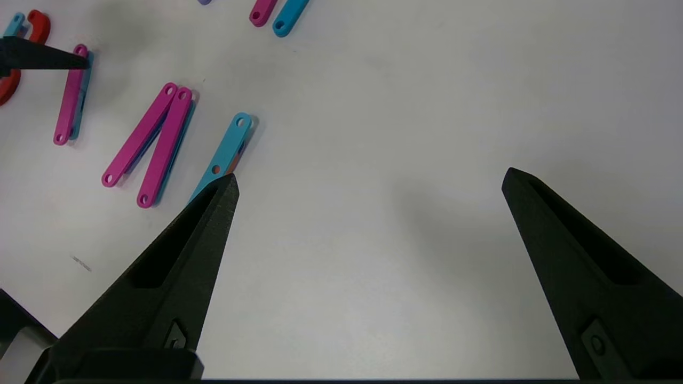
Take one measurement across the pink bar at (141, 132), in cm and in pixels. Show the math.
True size: about 13.0 cm
Edge pixels: (105, 186), (175, 84)
Size in the image = sqrt((175 - 105)^2 + (186 - 84)^2) = 124 px
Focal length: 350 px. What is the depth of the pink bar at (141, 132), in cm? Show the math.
Depth = focal length * true size / size in the image = 350 * 13.0 / 124 = 36.7 cm
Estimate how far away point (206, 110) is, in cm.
35.7
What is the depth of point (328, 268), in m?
0.281
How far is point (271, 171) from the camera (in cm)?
31.8
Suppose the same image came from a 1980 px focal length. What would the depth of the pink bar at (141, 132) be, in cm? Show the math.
Depth = focal length * true size / size in the image = 1980 * 13.0 / 124 = 207.6 cm
